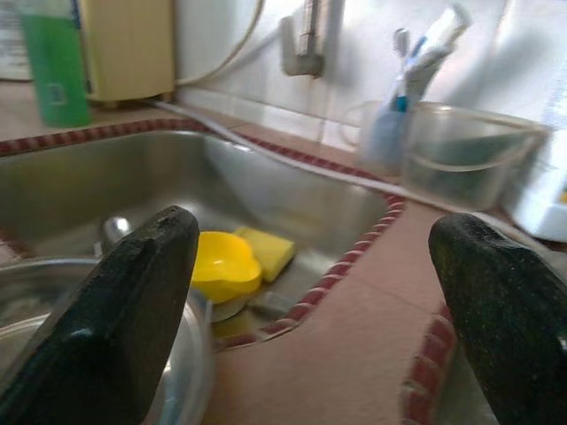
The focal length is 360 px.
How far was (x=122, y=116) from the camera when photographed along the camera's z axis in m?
0.549

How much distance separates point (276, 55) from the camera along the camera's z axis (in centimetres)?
53.6

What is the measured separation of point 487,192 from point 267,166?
26.8cm

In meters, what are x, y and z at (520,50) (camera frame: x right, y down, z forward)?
(0.248, -0.165, 0.372)

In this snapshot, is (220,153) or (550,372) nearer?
(550,372)

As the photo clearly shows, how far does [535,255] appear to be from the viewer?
0.238 ft

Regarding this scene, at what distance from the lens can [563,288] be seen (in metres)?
0.064

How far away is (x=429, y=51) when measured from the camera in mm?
348

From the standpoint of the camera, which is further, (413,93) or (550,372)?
(413,93)

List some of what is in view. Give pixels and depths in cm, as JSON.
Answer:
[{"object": "yellow cup", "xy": [222, 265], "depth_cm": 42.9}, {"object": "yellow sponge", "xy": [265, 252], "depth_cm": 49.1}]

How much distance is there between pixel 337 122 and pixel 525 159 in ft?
0.802

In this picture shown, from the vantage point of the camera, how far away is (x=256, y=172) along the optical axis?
50.7 cm

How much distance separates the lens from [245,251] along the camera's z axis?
0.437 m

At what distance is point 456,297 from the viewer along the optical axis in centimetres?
8.6

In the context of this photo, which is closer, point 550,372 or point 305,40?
point 550,372

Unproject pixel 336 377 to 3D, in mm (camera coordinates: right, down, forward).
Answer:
(26, 83, 174)

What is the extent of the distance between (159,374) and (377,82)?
0.461 meters

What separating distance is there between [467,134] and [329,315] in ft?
0.735
